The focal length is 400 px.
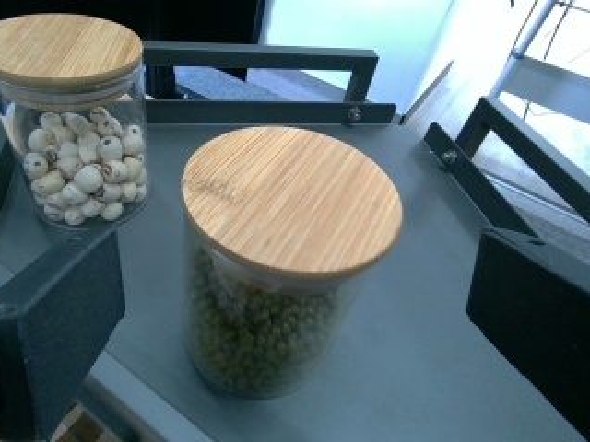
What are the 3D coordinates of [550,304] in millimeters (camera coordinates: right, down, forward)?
(46, 15, 77)

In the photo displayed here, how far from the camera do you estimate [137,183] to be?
207 millimetres

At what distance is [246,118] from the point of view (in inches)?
11.58

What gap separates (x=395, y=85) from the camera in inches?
65.82

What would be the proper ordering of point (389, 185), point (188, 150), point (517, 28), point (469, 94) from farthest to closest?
1. point (517, 28)
2. point (469, 94)
3. point (188, 150)
4. point (389, 185)

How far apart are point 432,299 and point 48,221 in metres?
0.204

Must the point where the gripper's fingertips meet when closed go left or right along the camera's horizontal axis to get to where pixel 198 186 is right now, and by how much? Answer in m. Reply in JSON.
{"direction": "left", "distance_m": 0.027}

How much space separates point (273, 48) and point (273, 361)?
21.2 cm

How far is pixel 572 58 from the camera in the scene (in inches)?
76.27

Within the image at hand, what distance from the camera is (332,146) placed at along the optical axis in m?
0.142

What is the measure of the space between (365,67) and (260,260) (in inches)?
9.25

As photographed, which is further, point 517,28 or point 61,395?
point 517,28

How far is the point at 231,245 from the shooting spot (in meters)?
0.101

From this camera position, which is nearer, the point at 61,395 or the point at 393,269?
the point at 61,395

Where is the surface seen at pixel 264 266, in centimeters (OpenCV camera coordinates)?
(-0.8, 1.1, 10.0)

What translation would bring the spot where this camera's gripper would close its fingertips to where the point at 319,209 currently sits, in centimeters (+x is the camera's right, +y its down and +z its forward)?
(0.8, -1.0, 0.5)

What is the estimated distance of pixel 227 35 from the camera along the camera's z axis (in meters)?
1.330

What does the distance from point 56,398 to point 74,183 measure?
140 mm

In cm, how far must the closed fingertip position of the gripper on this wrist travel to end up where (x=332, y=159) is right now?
3.9

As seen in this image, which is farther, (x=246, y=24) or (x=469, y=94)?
(x=469, y=94)

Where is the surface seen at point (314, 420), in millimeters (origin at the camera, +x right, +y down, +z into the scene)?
(7, 79, 160)

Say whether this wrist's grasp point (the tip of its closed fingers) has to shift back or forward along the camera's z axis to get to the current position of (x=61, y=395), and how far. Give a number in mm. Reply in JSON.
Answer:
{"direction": "back", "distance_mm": 46}

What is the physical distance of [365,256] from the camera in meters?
0.107

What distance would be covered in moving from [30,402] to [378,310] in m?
0.167

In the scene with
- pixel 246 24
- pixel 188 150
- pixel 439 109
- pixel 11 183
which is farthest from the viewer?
pixel 439 109

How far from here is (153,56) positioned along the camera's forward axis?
245 mm

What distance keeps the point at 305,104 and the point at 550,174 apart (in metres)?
0.162
